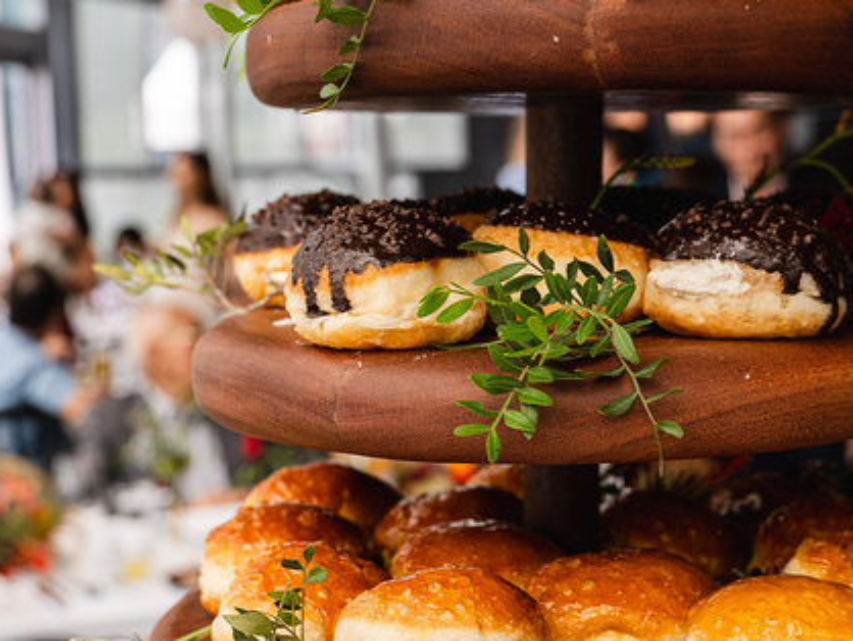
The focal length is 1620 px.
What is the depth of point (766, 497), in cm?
89.2
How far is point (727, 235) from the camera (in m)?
0.691
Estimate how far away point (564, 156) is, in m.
0.812
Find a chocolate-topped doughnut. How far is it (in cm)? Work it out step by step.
Position in the image: (747, 274)
Edges: (651, 272), (849, 276)
Apparent size = √((849 − 651)² + (276 − 272)²) = 198 px
Actual size ≈ 8.4 cm
Distance from the camera = focal length × actual size / apparent size = 1620 × 8.4 / 198 = 68.7 cm
